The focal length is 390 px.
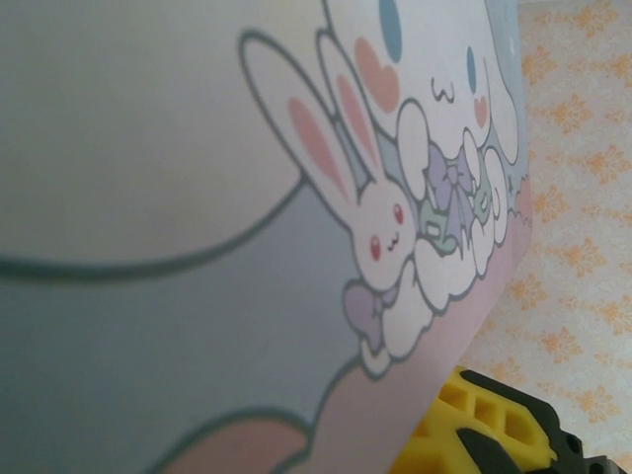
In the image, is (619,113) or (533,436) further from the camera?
(619,113)

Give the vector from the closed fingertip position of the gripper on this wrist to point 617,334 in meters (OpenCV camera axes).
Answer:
(0.447, 0.106, 0.469)

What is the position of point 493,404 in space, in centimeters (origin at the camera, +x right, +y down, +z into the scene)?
(6.7, 6.1, 14.1)

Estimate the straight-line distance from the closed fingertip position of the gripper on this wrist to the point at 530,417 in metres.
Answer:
0.097

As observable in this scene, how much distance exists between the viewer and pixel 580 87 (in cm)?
58.5

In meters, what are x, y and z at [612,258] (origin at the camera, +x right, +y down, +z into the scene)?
(0.444, 0.030, 0.566)

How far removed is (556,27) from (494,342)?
0.508 meters

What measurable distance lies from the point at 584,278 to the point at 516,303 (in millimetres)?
101

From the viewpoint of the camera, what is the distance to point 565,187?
1.950 ft

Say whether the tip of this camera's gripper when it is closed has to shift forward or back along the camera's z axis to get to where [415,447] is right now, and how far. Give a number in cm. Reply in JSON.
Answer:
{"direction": "back", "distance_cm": 3.5}

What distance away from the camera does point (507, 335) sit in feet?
2.059

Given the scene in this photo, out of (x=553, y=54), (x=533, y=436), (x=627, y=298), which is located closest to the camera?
(x=533, y=436)

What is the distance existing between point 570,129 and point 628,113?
0.234ft

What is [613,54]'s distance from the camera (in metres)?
0.566

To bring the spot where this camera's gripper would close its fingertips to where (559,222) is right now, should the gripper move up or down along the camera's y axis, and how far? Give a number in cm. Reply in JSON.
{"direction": "up", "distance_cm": 5.8}

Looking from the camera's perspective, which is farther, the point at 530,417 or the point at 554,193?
the point at 554,193

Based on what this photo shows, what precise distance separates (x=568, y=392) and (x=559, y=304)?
134mm

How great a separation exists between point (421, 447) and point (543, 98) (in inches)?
27.53

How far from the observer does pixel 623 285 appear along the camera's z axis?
56.0cm

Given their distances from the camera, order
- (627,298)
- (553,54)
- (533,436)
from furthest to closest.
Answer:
(553,54)
(627,298)
(533,436)

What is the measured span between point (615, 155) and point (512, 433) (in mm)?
601

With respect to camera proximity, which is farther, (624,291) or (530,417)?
(624,291)

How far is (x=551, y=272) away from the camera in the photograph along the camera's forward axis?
60.1 centimetres

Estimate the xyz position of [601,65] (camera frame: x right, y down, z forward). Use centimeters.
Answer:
(43.2, -25.6, 57.3)

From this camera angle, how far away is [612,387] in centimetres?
56.6

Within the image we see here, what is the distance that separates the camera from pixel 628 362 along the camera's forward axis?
0.557 meters

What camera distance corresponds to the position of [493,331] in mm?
636
